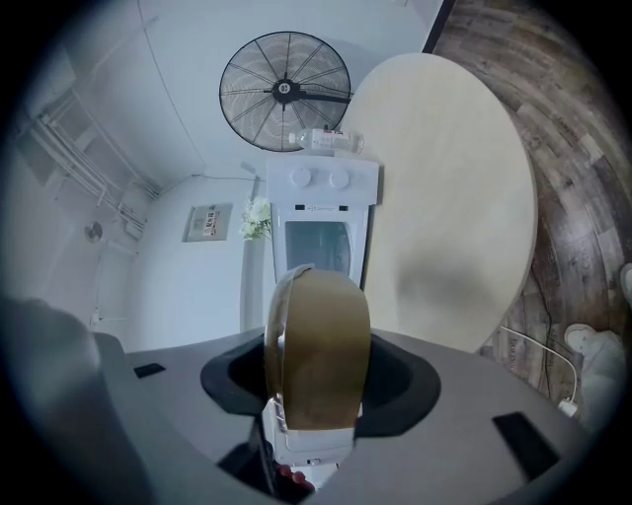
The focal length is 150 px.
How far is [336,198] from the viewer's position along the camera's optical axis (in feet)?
1.022

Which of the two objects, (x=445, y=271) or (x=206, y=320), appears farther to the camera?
(x=206, y=320)

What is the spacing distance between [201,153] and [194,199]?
0.548 meters

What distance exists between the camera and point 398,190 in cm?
26.1

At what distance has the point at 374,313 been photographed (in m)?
0.373

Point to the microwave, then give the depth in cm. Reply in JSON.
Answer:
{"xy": [321, 213], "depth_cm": 34.2}

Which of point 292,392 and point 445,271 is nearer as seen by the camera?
point 292,392

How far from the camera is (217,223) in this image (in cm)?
137.5

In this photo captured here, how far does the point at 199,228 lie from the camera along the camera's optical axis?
1.344 meters

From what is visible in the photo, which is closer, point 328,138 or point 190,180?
point 328,138

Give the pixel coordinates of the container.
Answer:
[319, 345]

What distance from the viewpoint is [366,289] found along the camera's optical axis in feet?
1.384

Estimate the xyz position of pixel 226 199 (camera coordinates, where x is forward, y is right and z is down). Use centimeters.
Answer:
(145.0, -103.8, -64.0)

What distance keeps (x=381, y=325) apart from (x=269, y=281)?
1.236 meters

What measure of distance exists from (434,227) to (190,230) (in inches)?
77.70

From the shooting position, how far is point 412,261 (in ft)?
0.776

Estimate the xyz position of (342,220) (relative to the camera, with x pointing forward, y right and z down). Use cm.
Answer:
(35.7, 5.6, -8.9)

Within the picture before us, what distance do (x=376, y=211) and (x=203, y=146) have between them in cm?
192.1

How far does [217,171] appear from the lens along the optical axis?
1.480 m
